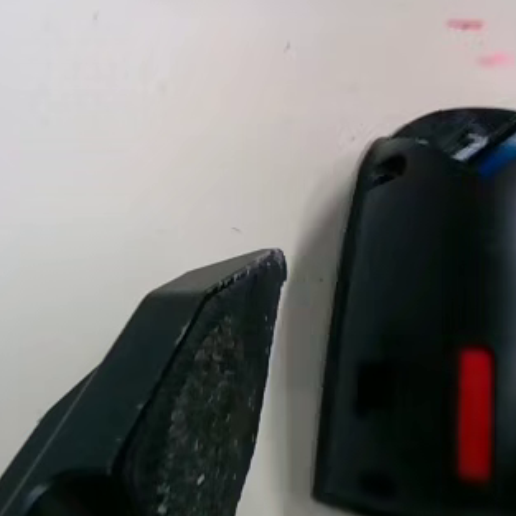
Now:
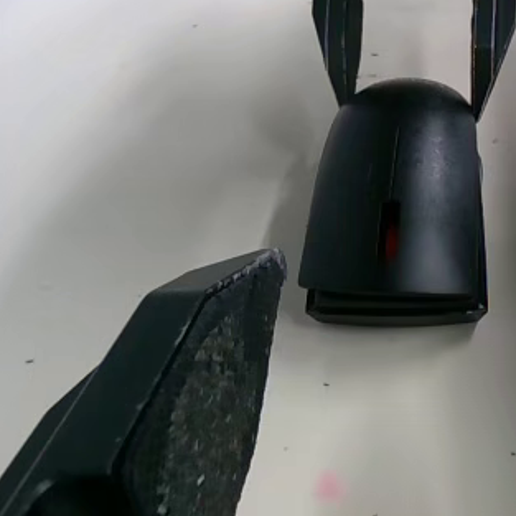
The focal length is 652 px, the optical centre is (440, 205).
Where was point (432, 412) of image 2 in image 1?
out of view
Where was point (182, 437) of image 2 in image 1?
on the gripper
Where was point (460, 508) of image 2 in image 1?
out of view
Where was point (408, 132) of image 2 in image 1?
moved
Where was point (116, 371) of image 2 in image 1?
on the gripper
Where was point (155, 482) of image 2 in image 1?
on the gripper
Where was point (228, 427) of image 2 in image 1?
on the gripper
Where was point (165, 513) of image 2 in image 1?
on the gripper
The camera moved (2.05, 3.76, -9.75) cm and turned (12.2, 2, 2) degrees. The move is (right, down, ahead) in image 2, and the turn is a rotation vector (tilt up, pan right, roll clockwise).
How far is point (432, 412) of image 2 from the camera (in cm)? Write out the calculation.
Same point in image 1: out of view, so can't triangulate
Depth by eye ≈ 18.3 cm
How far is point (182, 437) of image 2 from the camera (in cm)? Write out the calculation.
Same point in image 1: it moves with the camera, so can't triangulate
Depth by eye ≈ 6.6 cm
